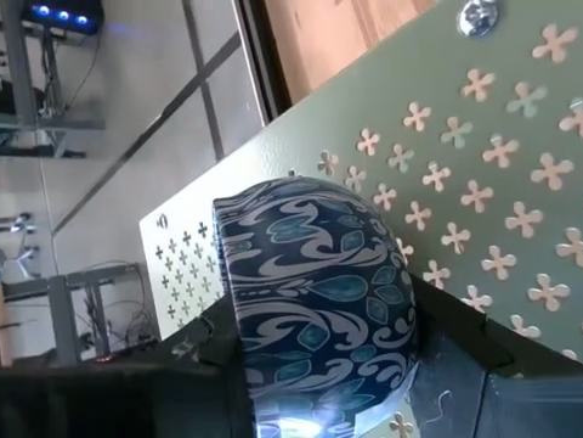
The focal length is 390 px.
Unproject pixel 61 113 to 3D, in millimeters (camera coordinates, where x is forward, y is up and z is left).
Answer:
(3208, 847, 1856)

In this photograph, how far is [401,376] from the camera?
0.075 m

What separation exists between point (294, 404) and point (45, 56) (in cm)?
385.2

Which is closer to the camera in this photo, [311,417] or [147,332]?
[311,417]

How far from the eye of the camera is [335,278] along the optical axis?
0.246 feet

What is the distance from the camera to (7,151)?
3286 mm

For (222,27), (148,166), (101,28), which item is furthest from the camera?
(101,28)

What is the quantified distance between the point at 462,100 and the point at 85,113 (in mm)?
3772

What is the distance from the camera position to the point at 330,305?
2.86 inches

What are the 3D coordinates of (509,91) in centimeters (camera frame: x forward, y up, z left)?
(7.7, 2.6, -4.4)

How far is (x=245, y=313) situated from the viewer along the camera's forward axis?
0.229 feet

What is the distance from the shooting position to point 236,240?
3.05 inches

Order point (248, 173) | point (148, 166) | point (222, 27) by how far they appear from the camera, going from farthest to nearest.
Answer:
point (148, 166) > point (222, 27) > point (248, 173)

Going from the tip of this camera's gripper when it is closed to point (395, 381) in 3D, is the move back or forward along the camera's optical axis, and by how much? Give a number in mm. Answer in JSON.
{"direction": "back", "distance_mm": 34}

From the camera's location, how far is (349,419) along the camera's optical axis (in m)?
0.073

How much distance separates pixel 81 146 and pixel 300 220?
3.815m

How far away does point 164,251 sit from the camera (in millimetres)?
193

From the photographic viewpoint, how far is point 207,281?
0.545ft

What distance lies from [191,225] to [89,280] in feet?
10.755

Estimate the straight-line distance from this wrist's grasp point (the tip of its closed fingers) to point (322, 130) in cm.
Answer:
4.5

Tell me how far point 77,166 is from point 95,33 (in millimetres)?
1117

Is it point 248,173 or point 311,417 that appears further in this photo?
point 248,173

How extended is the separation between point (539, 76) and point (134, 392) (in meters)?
0.084

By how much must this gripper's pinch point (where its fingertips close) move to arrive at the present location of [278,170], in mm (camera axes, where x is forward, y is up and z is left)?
(18, 36, 17)

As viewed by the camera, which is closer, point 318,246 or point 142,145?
point 318,246

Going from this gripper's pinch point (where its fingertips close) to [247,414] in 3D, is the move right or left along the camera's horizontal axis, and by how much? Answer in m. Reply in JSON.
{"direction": "left", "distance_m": 0.020}

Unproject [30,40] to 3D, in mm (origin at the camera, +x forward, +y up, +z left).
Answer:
(3068, 1371, 2007)
